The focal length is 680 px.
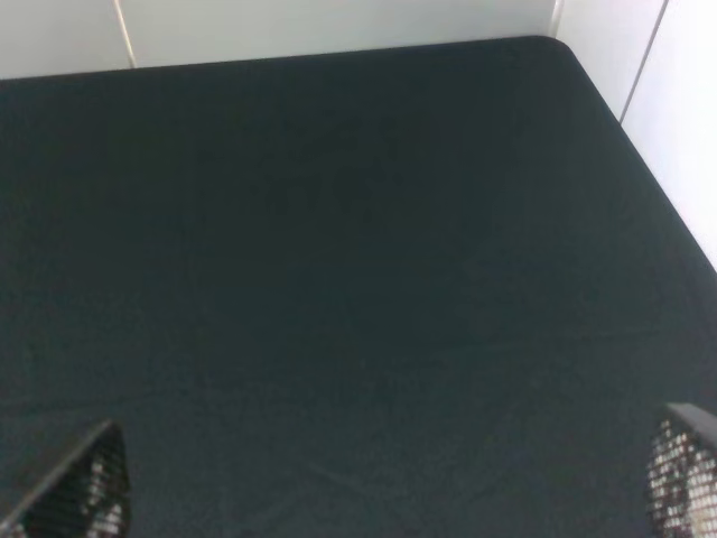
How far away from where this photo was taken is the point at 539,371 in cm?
45.6

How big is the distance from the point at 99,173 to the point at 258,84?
0.18m

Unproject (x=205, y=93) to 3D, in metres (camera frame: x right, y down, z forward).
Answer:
(-0.145, -0.165, 0.640)

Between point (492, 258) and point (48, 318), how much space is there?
31.7cm

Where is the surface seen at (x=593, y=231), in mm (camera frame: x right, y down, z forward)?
(185, -31, 546)

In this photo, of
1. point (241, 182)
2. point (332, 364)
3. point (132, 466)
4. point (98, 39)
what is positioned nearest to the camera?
point (132, 466)

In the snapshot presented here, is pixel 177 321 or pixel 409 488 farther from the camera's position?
pixel 177 321

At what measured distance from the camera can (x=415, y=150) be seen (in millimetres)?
603

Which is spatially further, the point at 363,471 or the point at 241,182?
the point at 241,182

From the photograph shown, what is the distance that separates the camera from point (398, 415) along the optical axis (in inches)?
16.84

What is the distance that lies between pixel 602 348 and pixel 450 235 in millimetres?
140

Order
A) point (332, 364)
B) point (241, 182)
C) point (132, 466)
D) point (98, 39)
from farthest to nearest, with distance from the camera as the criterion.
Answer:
1. point (98, 39)
2. point (241, 182)
3. point (332, 364)
4. point (132, 466)

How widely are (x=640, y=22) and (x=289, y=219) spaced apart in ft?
1.11

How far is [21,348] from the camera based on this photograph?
441 millimetres

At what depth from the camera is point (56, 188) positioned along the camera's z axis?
54.1cm

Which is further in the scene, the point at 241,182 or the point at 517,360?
the point at 241,182

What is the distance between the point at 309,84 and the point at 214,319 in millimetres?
294

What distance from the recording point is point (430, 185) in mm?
574

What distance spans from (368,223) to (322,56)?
0.24 metres

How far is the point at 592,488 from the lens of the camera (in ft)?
1.32

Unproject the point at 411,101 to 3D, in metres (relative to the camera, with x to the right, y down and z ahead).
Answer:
(0.049, -0.161, 0.653)

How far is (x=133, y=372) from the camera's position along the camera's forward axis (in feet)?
1.43

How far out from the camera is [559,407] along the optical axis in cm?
43.8
